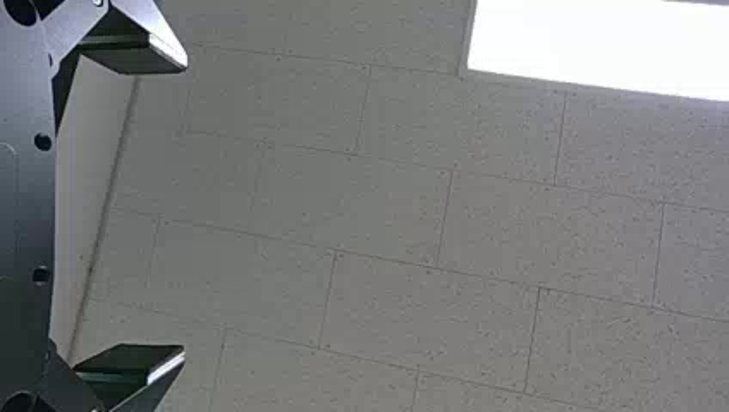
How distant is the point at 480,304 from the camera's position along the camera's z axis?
41.94 inches

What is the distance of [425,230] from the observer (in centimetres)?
110.4

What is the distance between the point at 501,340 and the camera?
3.440ft

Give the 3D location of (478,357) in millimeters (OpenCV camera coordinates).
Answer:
(320, 422, 1050)

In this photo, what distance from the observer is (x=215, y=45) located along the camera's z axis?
1244mm

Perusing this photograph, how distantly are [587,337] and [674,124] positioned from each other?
2.177 ft

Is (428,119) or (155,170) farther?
(155,170)

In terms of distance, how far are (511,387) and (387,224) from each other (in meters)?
0.576

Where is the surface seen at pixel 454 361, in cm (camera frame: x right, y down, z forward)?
(25.3, 43.4, 105.6)

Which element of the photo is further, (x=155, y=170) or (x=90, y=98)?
(x=155, y=170)

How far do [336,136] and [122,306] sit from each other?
0.873 metres

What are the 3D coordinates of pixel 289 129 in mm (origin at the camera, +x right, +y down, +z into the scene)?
(-244, -255, 1183)

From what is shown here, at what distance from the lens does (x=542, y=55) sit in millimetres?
1121

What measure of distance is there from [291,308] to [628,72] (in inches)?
48.25

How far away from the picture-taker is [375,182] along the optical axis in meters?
1.136

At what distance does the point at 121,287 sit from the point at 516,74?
1414 mm

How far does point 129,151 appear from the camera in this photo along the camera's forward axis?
1235 millimetres

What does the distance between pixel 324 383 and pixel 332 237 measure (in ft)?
1.411

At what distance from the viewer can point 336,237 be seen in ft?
3.708

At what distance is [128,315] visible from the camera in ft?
3.853

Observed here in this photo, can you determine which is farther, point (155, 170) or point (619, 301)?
point (155, 170)
